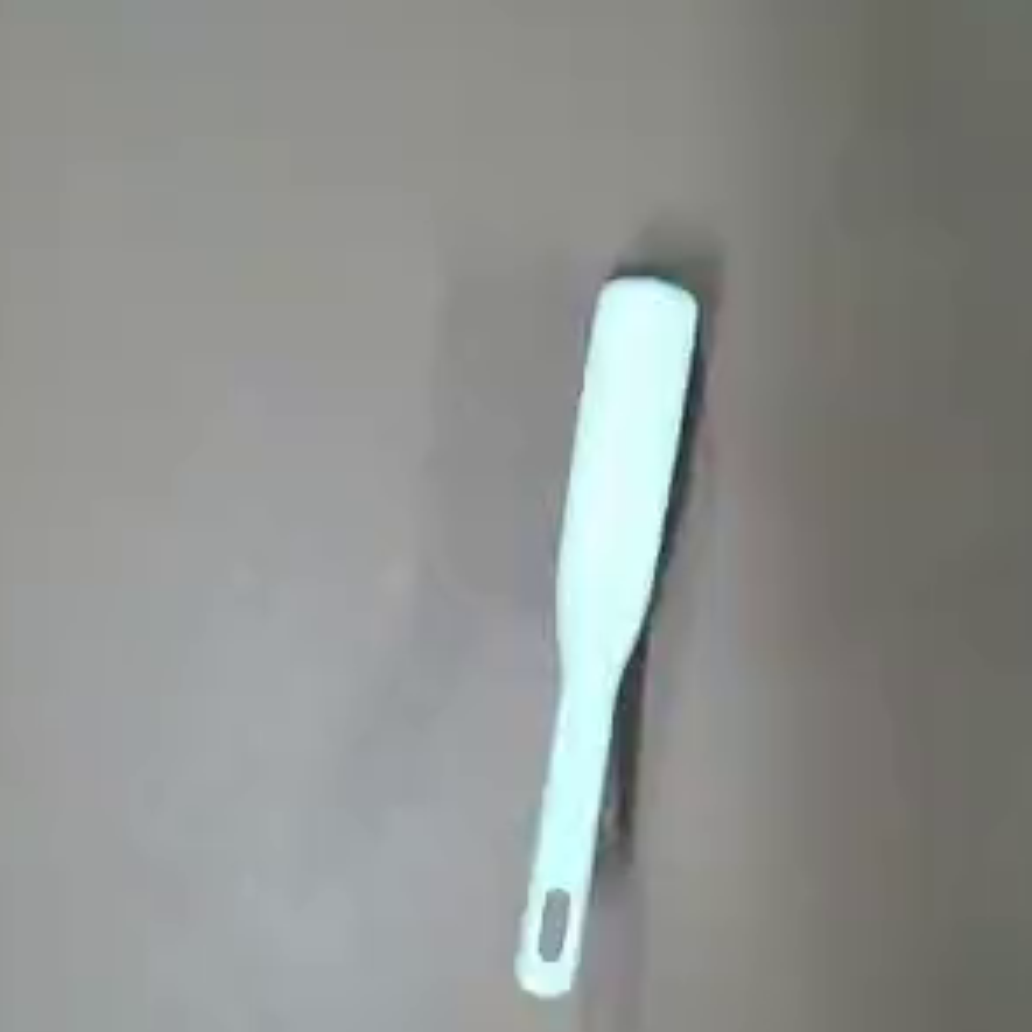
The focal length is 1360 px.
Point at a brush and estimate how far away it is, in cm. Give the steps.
Location: (603, 617)
Endpoints: (549, 1000), (657, 269)
Size in pixels = √((657 − 549)² + (1000 − 269)²) = 739 px
Physical size ≈ 28.1 cm
Distance from the camera = focal length × physical size / size in pixels = 1360 × 28.1 / 739 = 51.7 cm
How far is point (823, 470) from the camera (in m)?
0.564
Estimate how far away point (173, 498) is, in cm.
57.1
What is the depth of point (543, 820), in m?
0.537
